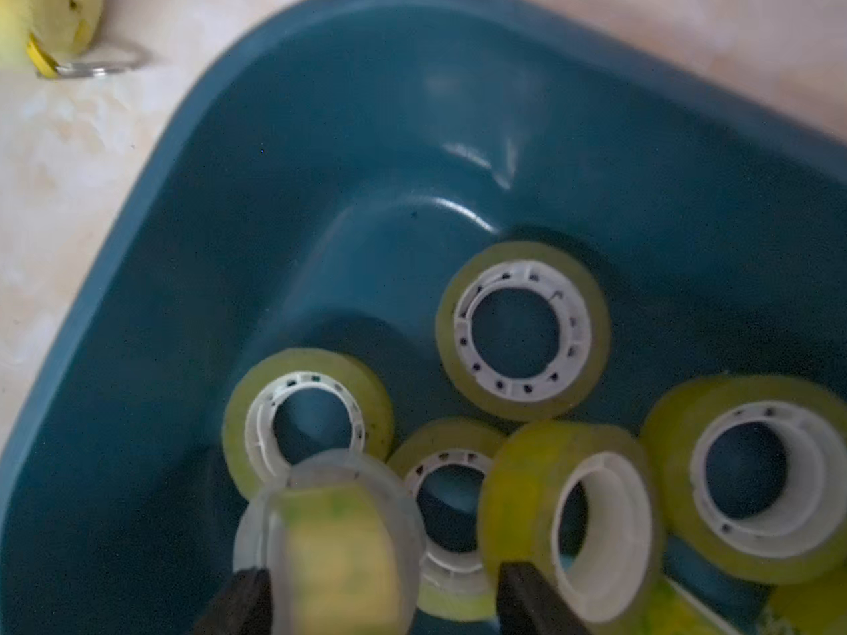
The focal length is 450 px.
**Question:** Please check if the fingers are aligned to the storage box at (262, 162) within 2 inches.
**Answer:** no

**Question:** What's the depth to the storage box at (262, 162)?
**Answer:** 4.3 inches

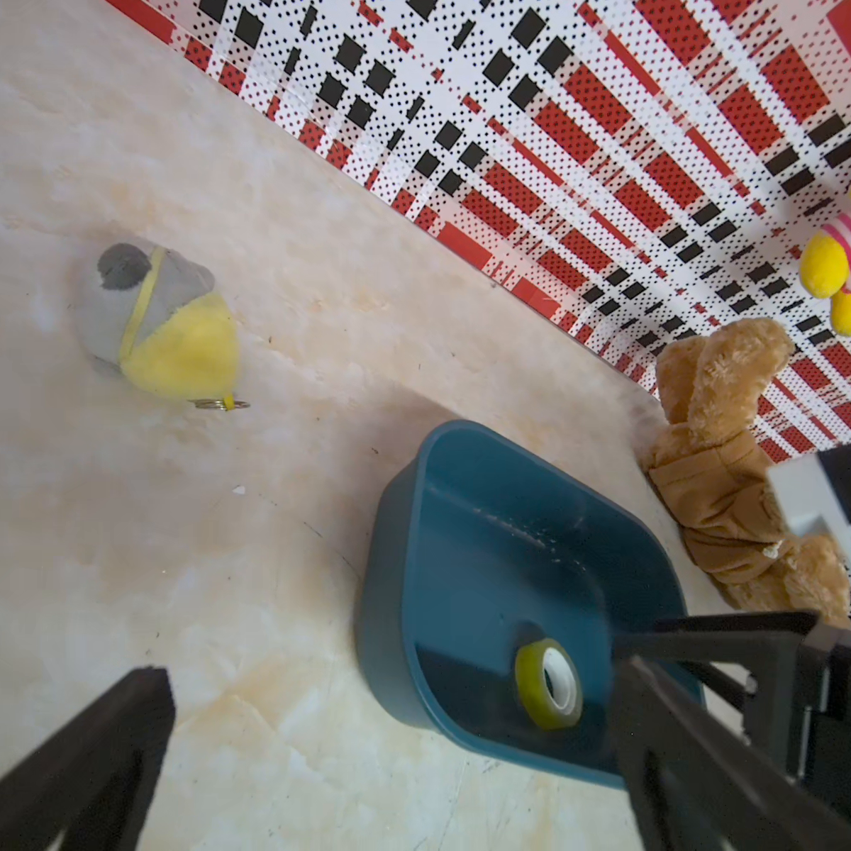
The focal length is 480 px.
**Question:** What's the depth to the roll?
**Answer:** 12.7 inches

